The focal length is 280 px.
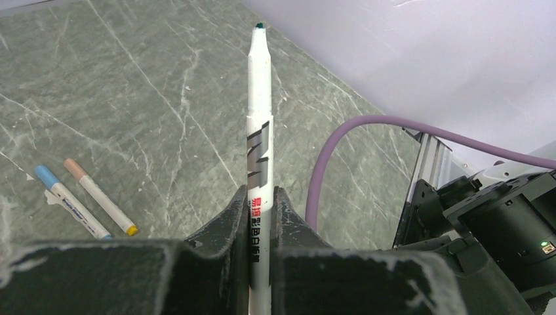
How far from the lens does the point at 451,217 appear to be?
0.24 meters

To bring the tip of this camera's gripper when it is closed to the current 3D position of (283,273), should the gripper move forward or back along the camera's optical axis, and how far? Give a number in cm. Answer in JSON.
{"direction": "back", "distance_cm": 11.7}

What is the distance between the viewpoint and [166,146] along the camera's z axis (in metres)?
0.42

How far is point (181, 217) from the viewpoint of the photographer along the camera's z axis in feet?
1.21

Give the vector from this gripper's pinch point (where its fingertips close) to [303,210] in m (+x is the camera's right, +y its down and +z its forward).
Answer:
(0.049, 0.065, 0.304)

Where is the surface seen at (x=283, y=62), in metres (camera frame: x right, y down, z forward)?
(0.015, -0.223, 0.653)

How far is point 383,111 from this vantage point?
0.76 metres

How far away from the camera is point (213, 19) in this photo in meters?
0.63

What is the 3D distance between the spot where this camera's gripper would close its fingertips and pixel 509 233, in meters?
0.20

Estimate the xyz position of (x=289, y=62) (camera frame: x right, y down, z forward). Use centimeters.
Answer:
(2.9, -22.8, 66.3)

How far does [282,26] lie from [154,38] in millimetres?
368

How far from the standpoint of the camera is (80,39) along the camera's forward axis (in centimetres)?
45.6

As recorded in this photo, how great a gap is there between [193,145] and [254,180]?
35.2cm

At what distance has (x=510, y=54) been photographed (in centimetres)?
56.2

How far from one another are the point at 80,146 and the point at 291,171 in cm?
30.8

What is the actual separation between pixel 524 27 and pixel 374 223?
1.533ft

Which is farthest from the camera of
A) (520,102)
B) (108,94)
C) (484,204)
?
(520,102)

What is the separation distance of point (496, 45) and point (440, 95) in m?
0.14

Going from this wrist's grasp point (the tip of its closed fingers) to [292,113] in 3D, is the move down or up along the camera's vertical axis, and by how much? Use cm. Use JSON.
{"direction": "up", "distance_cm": 11.0}

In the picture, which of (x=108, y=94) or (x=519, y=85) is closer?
(x=108, y=94)

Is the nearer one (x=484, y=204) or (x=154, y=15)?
(x=484, y=204)

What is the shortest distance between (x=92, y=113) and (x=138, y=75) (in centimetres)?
10.6

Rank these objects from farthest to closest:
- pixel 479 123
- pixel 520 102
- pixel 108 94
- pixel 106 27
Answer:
pixel 479 123 > pixel 520 102 > pixel 106 27 > pixel 108 94

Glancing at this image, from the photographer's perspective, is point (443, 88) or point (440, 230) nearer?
point (440, 230)

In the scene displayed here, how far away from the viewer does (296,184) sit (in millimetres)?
474

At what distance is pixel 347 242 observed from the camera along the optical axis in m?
0.45

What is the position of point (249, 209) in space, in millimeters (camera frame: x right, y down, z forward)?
(-10, 19, 107)
